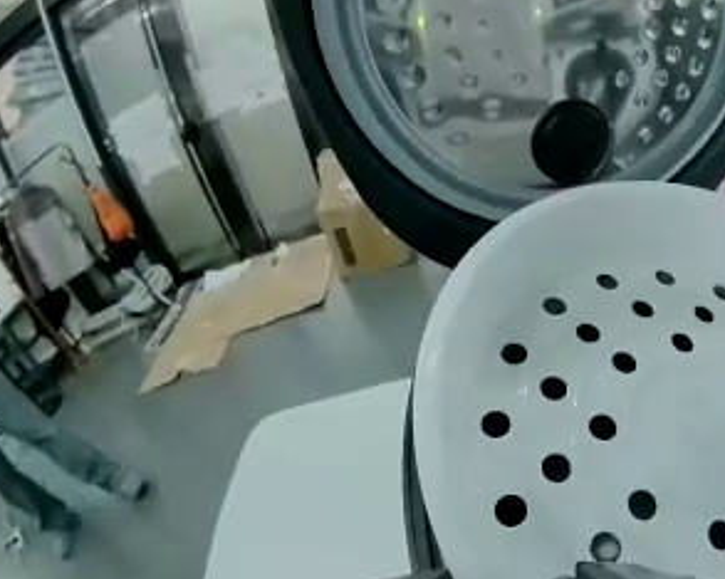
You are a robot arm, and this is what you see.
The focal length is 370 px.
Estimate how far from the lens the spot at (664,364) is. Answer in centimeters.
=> 10.1
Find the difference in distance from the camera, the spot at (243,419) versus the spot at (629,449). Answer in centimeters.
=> 167.6
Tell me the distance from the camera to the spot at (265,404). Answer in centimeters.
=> 178.7
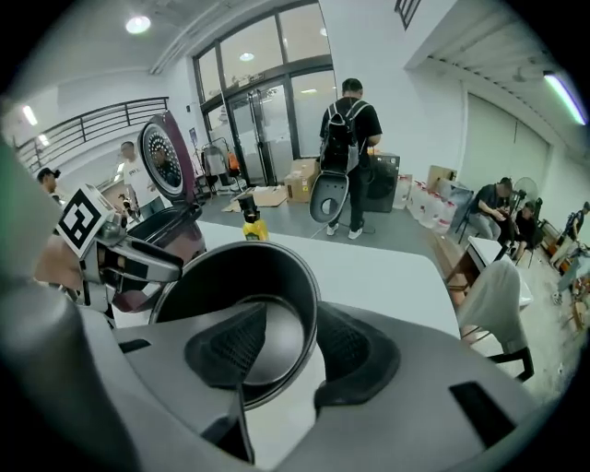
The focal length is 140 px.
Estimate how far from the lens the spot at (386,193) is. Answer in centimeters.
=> 172.0
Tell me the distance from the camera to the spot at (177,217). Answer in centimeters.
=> 29.5
